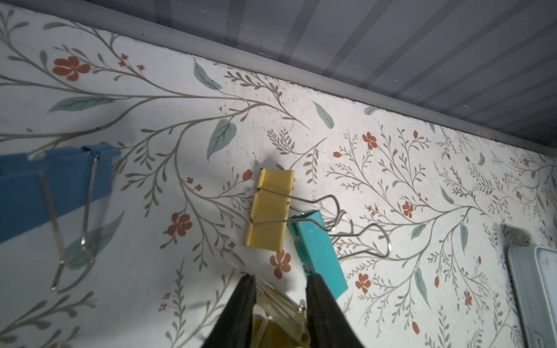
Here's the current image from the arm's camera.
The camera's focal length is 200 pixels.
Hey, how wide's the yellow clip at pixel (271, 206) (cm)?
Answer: Approximately 2.5 cm
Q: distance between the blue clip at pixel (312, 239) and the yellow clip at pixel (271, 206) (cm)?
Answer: Approximately 3.2 cm
